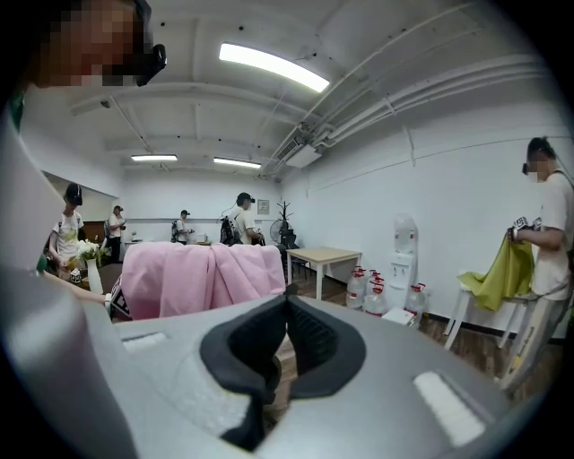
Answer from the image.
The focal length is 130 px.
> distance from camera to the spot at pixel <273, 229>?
Its depth is about 5.088 m.
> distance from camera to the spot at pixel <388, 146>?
Its depth is about 1.720 m.
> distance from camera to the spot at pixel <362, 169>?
Its depth is about 2.226 m.
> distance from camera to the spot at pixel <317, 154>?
Its depth is about 2.956 m.
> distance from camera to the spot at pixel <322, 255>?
Its depth is about 2.179 m.
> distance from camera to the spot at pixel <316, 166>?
Its depth is about 3.483 m.
